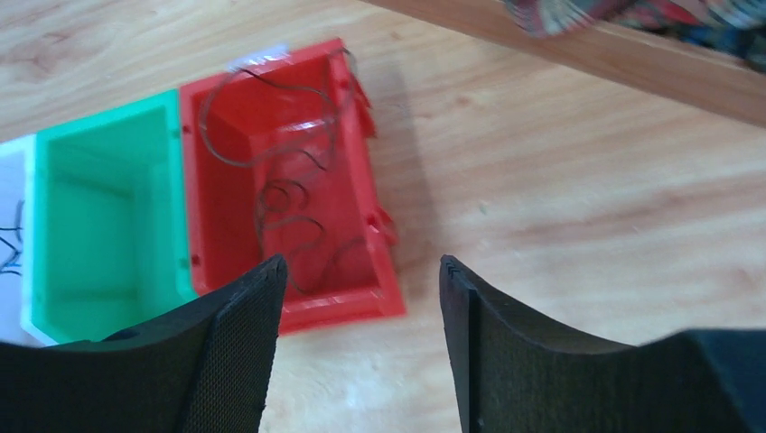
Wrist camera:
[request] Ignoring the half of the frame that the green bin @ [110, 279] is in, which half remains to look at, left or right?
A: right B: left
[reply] A
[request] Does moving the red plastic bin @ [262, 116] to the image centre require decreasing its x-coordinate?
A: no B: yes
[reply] A
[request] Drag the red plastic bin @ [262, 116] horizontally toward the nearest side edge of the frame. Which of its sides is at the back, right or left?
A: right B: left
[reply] A
